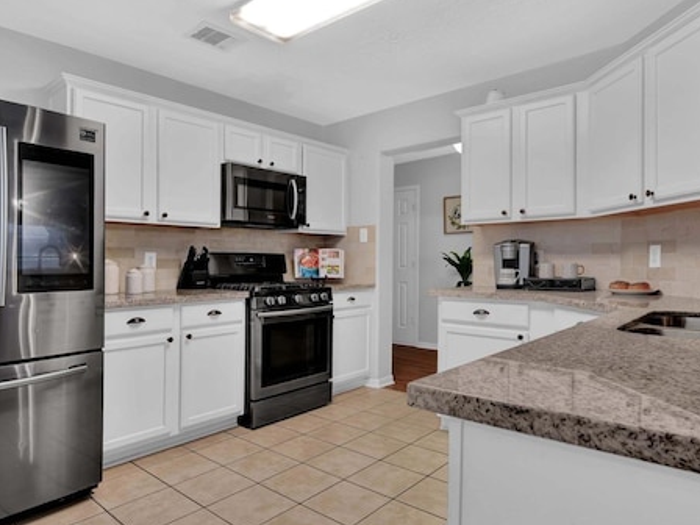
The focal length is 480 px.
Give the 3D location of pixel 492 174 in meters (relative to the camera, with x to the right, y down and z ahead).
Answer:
(0.96, -0.59, 3.30)

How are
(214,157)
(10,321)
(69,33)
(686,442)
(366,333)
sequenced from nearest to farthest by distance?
(686,442), (10,321), (69,33), (214,157), (366,333)

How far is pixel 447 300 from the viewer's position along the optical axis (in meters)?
3.18

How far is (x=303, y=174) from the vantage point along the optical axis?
3.98 meters

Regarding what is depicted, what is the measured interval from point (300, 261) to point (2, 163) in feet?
8.31

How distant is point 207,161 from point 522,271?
7.45 ft

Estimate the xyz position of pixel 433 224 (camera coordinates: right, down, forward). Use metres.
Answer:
(1.05, -0.48, 6.14)

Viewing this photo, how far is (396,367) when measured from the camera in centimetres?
499

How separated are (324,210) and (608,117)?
7.29ft

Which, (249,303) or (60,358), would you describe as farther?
(249,303)

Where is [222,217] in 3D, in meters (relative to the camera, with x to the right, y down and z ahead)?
(-0.90, -0.31, 3.37)

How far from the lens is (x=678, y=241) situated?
8.61 ft

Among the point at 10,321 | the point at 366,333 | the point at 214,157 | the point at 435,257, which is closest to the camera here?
the point at 10,321

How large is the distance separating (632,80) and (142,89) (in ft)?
9.74

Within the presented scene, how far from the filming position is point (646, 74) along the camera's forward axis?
2.46m

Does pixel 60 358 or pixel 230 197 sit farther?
pixel 230 197

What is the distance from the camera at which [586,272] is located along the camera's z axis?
3.16m

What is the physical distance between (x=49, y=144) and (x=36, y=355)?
92cm

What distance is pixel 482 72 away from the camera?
3418 millimetres

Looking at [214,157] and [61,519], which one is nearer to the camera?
[61,519]

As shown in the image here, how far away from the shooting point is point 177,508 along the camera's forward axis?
2.08 metres

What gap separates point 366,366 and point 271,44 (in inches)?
103

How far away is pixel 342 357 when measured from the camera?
3898mm
